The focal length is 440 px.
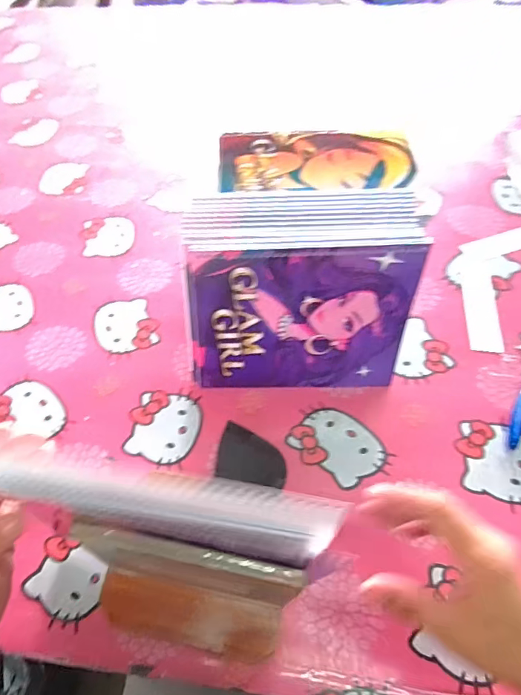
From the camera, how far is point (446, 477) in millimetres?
413

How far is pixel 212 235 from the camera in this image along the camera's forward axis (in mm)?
392

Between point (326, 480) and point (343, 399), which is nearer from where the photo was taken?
point (326, 480)

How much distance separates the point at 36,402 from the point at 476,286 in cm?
51.6

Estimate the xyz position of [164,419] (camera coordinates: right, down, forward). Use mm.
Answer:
(-99, 76, 432)

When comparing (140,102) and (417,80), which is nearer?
(140,102)

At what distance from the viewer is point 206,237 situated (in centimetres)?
39.0

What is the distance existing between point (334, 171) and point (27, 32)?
0.876 m

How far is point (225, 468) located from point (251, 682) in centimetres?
16.9

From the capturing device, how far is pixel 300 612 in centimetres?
33.3

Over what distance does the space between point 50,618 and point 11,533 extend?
0.493ft

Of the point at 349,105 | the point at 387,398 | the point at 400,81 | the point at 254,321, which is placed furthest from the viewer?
the point at 400,81

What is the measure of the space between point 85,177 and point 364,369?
0.512 metres

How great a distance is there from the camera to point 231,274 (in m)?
0.394

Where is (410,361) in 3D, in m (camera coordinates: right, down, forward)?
(0.157, 0.020, 0.493)

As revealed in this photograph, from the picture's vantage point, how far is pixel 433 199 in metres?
0.659

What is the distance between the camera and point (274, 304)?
1.365 ft

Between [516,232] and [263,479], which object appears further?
[516,232]

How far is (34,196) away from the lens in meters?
0.640

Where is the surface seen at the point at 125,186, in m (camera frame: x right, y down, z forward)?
(-0.202, -0.230, 0.663)

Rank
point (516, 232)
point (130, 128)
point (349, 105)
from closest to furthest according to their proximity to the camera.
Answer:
point (516, 232), point (130, 128), point (349, 105)

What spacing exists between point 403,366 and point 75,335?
36.7 centimetres

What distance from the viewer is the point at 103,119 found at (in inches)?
30.79
